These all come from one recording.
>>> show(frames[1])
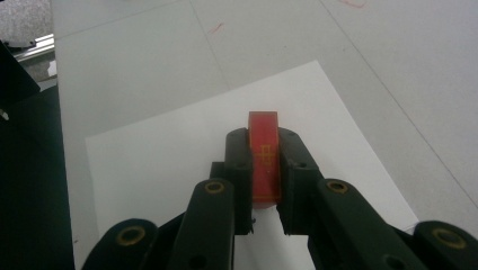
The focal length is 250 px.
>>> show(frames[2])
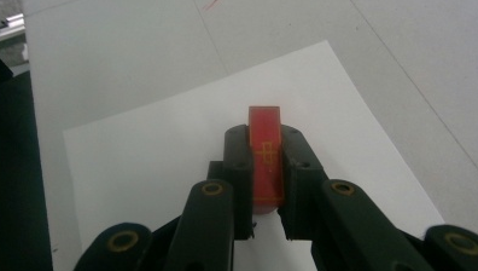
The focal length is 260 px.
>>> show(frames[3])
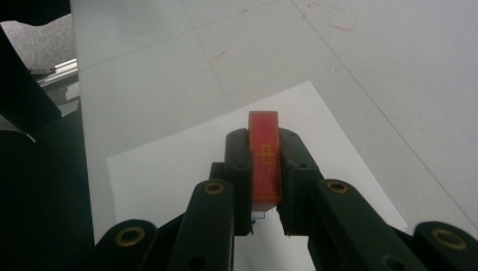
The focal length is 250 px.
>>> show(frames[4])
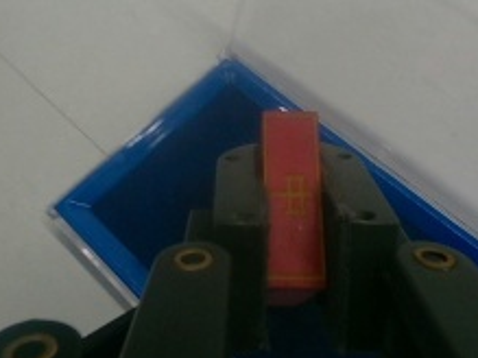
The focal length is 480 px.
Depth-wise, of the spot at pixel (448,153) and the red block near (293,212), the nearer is the red block near (293,212).
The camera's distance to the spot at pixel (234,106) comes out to 16.8 centimetres.
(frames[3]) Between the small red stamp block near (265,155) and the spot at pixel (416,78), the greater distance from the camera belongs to the spot at pixel (416,78).
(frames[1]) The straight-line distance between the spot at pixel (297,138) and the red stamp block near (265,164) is 1.7 centimetres.
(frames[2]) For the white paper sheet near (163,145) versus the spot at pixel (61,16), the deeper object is the spot at pixel (61,16).
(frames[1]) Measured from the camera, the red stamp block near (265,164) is 8.9 centimetres away.
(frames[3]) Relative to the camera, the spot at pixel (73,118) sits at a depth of 26.6 centimetres.
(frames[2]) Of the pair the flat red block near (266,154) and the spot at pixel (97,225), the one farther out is the spot at pixel (97,225).
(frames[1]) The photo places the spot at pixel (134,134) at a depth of 14.5 centimetres.
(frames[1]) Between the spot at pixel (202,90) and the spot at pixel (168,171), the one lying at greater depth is the spot at pixel (202,90).
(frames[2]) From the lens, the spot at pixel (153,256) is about 5.9 centimetres away.
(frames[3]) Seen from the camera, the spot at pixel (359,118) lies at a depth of 16.2 centimetres.
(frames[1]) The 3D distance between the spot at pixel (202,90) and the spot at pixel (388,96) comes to 11.6 centimetres.
